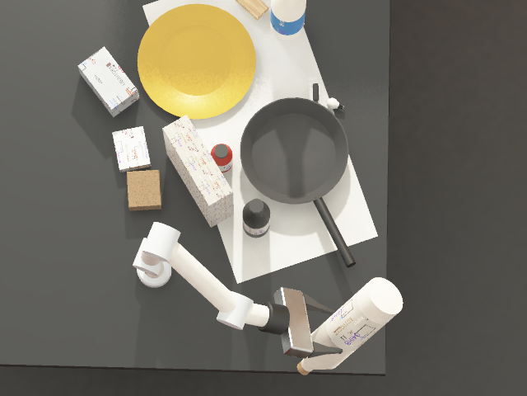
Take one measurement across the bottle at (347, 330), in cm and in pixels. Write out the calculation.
True size ≈ 8.6 cm
Endpoints: (333, 313), (360, 344)
Size in the image = √((360 − 333)² + (344 − 313)²) = 41 px
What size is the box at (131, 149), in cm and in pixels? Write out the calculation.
True size ≈ 8.9 cm
Endpoints: (127, 130), (135, 168)
Size in the image = √((135 − 127)² + (168 − 130)²) = 39 px
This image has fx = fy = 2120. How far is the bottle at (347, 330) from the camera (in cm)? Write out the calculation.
Depth = focal length × true size ÷ size in the image = 2120 × 8.6 ÷ 41 = 444.7 cm
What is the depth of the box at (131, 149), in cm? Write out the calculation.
Depth = focal length × true size ÷ size in the image = 2120 × 8.9 ÷ 39 = 483.8 cm
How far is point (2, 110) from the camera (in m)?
4.726
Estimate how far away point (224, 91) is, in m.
4.727
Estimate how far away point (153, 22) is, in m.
4.749
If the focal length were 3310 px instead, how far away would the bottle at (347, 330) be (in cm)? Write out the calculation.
Depth = focal length × true size ÷ size in the image = 3310 × 8.6 ÷ 41 = 694.3 cm
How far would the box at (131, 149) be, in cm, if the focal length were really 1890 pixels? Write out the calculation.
Depth = focal length × true size ÷ size in the image = 1890 × 8.9 ÷ 39 = 431.3 cm
